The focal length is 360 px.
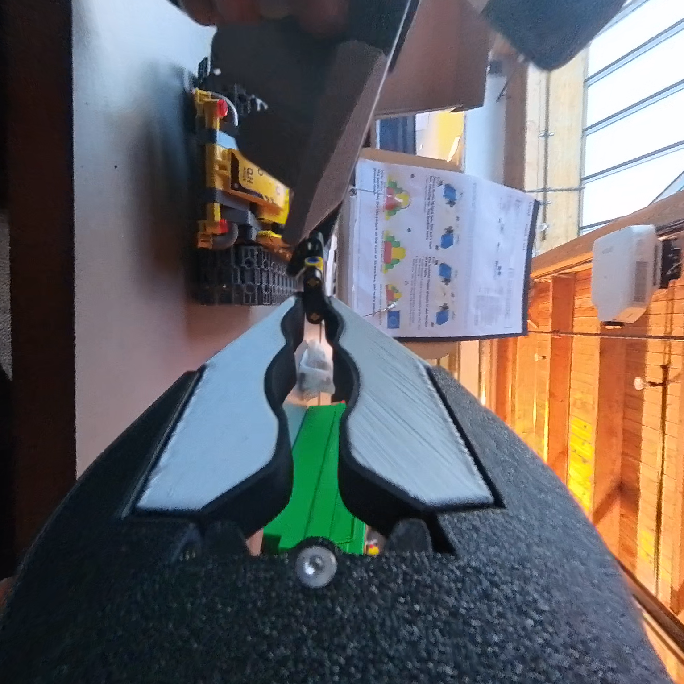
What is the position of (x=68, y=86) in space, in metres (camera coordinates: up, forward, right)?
(0.105, 0.137, -0.113)

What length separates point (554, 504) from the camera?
6.8 centimetres

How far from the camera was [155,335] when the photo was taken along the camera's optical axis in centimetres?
19.7

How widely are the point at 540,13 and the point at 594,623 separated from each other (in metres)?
0.22

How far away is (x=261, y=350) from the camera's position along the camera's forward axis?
10.2 cm

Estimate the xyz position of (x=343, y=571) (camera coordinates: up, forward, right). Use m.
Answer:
(-0.033, 0.052, 0.000)

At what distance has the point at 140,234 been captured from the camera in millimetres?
182

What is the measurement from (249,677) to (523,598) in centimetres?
3.7

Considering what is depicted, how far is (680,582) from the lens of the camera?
319.7 cm

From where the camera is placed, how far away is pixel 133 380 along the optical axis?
18.1cm

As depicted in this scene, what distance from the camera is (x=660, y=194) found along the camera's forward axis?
4.39 m

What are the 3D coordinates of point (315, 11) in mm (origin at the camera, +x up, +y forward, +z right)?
(108, 115, -10)

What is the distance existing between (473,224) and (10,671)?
71.5cm

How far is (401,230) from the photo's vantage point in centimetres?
60.3

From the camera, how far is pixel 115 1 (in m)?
0.16

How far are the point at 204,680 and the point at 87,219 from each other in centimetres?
17.1

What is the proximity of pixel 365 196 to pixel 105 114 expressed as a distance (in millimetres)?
457

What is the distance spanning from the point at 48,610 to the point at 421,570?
0.05 m
